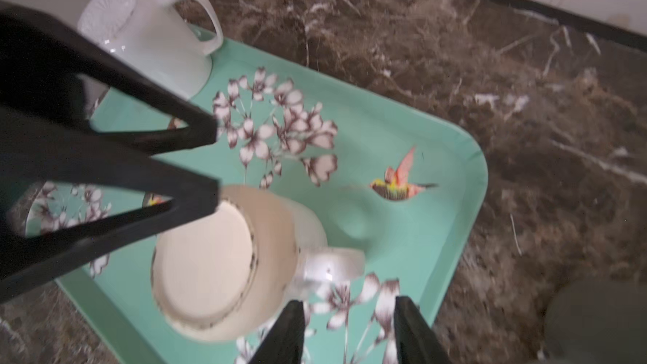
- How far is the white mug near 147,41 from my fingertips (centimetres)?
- 28.4cm
